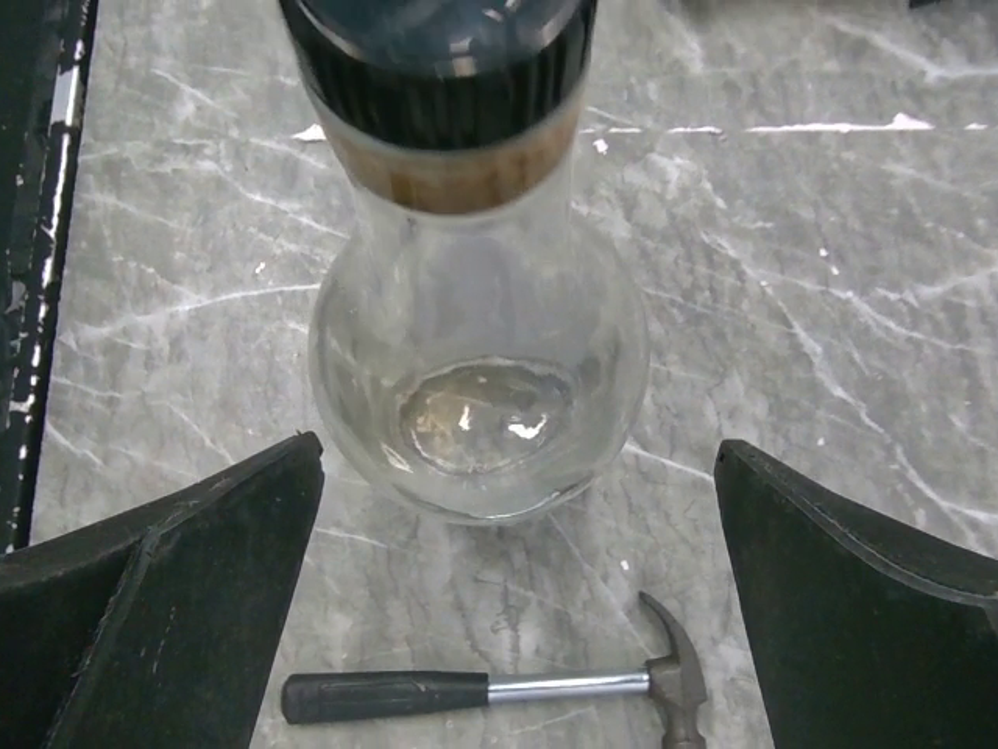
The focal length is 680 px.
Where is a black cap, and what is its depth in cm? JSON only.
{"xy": [438, 74], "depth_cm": 5.4}
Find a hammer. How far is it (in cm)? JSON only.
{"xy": [323, 698], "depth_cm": 26.4}
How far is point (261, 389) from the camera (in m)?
0.301
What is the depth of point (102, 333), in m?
0.304
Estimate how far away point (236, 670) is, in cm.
11.0
